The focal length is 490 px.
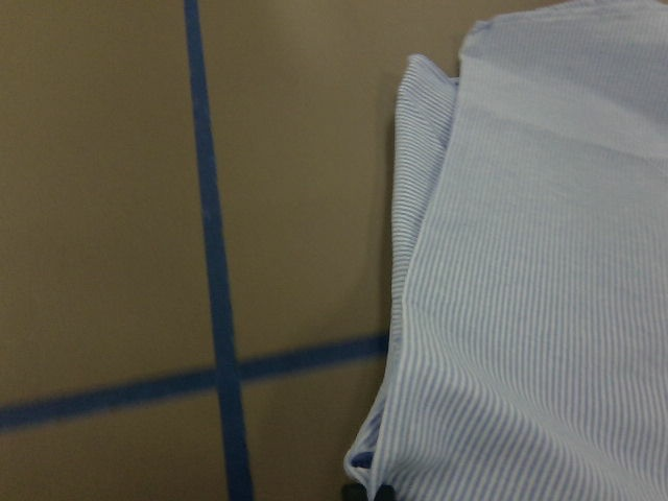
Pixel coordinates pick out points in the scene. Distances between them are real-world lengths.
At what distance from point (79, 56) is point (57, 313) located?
168mm

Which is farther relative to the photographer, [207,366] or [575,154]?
[575,154]

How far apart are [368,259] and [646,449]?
0.139m

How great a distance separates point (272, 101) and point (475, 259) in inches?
5.91

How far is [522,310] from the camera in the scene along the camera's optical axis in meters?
0.222

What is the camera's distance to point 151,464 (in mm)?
188

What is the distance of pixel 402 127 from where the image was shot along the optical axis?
275mm

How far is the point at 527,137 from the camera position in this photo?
280 millimetres

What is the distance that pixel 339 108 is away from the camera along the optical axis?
28.7 cm

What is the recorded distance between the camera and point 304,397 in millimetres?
203

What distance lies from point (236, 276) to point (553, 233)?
0.159m

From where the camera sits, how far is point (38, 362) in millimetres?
205

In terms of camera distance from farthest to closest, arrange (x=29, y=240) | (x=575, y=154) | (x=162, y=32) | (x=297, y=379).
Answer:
(x=162, y=32) → (x=575, y=154) → (x=29, y=240) → (x=297, y=379)

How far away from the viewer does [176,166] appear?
258 mm

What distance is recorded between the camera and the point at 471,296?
0.222 meters

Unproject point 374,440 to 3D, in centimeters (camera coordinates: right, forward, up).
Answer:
(1.4, 17.8, -6.9)

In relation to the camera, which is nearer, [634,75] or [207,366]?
[207,366]

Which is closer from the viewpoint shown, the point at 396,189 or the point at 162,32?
the point at 396,189

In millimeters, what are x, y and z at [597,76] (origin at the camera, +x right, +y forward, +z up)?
(167, 308, 112)

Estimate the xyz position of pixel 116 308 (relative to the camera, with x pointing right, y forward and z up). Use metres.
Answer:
(-0.098, 0.219, -0.025)

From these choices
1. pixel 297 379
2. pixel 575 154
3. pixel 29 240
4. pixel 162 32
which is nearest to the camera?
pixel 297 379

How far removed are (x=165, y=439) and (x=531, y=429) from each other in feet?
0.463

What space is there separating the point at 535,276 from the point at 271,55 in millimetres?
207
